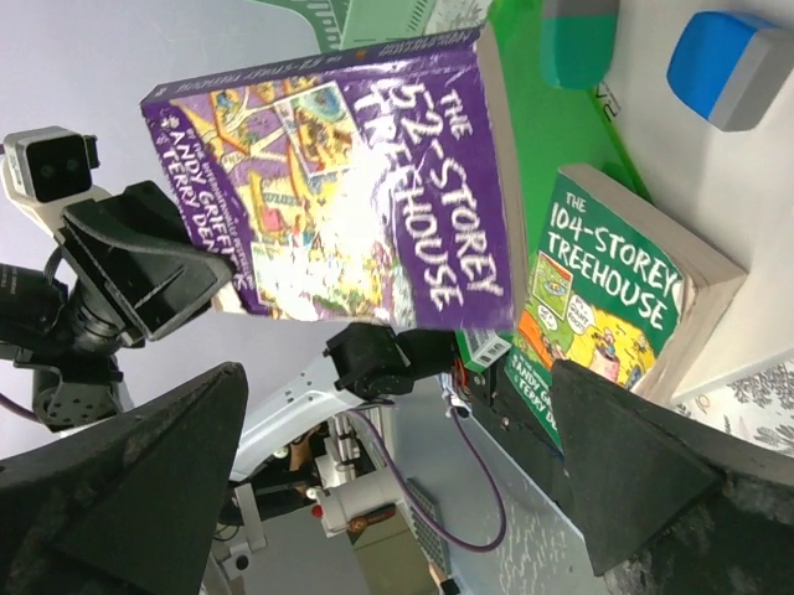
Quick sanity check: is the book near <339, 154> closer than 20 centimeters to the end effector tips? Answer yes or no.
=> Yes.
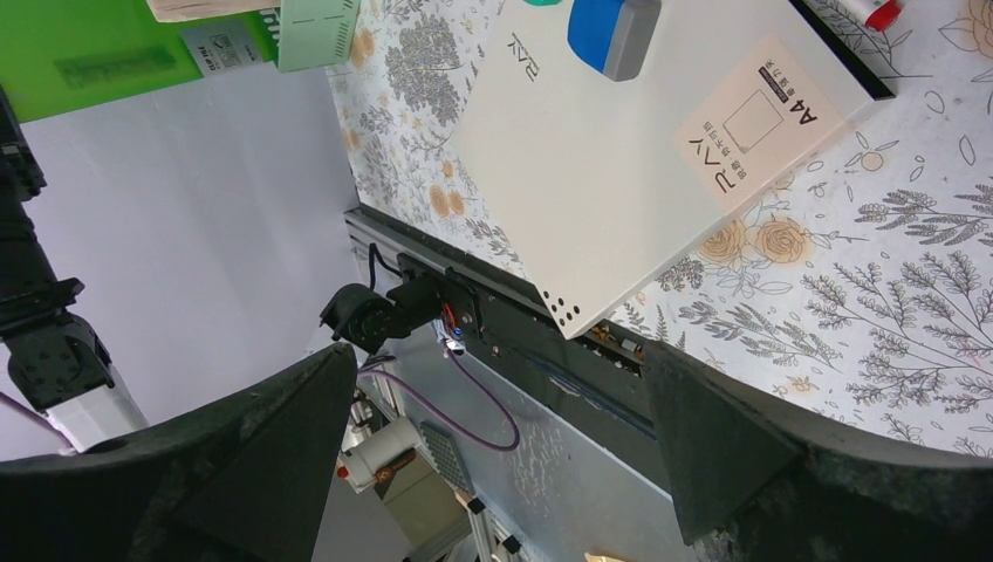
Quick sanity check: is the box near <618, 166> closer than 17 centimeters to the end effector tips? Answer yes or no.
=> No.
